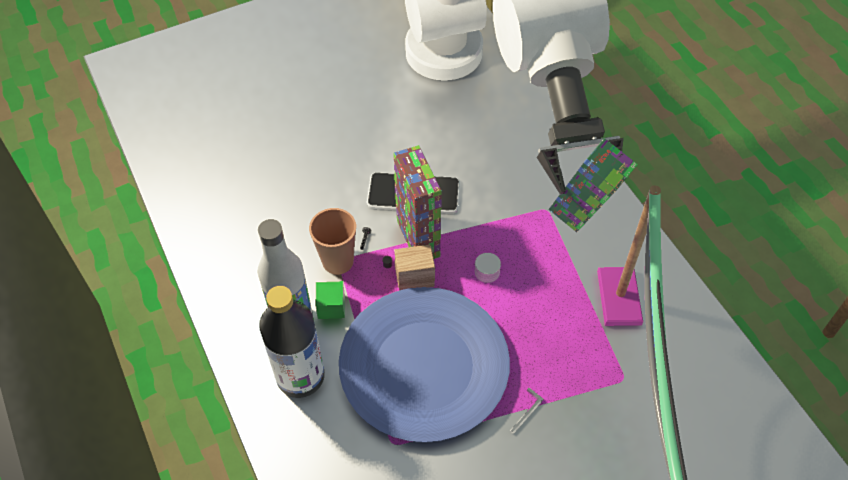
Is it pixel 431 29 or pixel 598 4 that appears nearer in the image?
pixel 598 4

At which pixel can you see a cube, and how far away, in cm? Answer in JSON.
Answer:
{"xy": [330, 300], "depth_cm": 129.6}

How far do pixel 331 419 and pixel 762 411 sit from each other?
0.580m

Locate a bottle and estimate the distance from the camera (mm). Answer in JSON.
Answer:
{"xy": [291, 344], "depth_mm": 1131}

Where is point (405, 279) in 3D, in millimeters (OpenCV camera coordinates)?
(-27, 57, 1322)

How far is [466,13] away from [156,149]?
550 millimetres

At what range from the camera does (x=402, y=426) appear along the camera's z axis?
1.216m

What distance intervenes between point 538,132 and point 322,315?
483 mm

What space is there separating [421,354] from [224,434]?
2.902ft

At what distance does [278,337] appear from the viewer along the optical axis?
112.5cm

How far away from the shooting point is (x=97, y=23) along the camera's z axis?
2734mm

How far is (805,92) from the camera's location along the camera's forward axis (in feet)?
8.415

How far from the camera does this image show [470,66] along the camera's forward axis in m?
1.574

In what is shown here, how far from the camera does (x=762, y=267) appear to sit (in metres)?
2.244

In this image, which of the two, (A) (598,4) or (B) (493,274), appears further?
(B) (493,274)

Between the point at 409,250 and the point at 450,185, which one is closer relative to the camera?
the point at 409,250

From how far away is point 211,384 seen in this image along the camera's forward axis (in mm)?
2078

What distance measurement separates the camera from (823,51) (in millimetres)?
2654

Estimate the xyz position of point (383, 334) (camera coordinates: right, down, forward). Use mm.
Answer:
(-57, 133, 1301)
